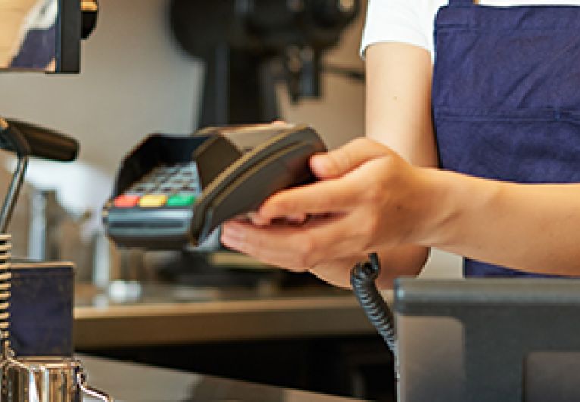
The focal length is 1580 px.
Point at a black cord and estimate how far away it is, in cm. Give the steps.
Position in the image: (373, 299)
Endpoints: (360, 262), (393, 353)
Size in pixels = √((393 - 360)² + (353 - 262)²) = 97 px
True size ≈ 7.8 cm
Distance = focal length · true size / size in pixels = 1580 · 7.8 / 97 = 127.1 cm
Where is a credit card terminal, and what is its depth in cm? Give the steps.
Position in the image: (203, 180)
Endpoints: (103, 220), (320, 138)
Size in pixels = √((320 - 103)² + (220 - 138)²) = 232 px
True size ≈ 15.1 cm
Distance = focal length · true size / size in pixels = 1580 · 15.1 / 232 = 102.8 cm
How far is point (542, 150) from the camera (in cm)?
147.0
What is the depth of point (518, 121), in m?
1.48
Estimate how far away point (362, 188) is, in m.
1.02
